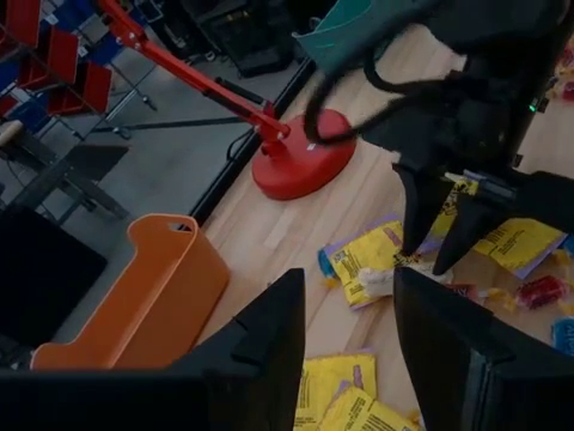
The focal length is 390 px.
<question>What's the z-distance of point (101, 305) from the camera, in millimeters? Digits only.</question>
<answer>462</answer>
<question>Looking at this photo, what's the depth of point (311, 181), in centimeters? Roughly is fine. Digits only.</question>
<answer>47</answer>
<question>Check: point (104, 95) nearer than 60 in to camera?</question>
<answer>nope</answer>
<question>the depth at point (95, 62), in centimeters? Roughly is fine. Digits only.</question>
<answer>361</answer>
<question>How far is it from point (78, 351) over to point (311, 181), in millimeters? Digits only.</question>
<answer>326</answer>
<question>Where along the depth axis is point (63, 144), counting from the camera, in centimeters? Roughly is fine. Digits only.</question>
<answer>410</answer>
